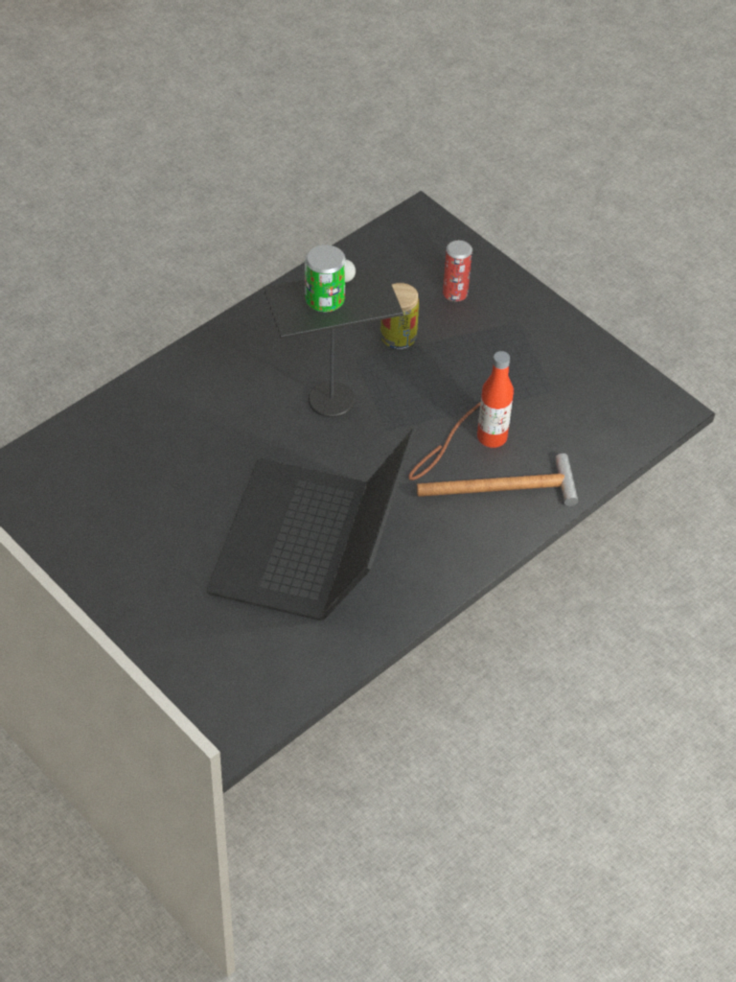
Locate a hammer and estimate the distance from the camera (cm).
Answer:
(510, 483), 357.1 cm

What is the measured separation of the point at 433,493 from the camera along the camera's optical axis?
356.1 centimetres

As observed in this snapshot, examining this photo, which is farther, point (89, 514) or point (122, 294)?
point (122, 294)

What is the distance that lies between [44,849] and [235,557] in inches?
34.67

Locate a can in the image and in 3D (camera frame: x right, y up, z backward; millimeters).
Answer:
[325, 278], at (-78, 391, -3399)

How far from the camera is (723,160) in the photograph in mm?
5297

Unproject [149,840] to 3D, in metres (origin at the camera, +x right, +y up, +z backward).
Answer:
(-0.430, -0.686, -3.629)

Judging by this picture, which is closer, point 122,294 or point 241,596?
point 241,596

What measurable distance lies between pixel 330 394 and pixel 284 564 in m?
0.424

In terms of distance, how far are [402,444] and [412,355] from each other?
1.384ft

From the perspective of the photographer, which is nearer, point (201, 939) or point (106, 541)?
point (106, 541)

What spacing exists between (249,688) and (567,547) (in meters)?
1.341

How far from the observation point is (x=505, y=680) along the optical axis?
4.186 m

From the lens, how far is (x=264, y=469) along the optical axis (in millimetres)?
3591

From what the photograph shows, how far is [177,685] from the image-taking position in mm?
3295

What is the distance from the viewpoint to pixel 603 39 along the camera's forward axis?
5624mm

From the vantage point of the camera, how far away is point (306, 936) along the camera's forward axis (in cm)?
378.8

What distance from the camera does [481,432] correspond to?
3641mm

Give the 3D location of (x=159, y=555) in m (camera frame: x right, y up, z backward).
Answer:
(-0.392, -0.122, -3.470)
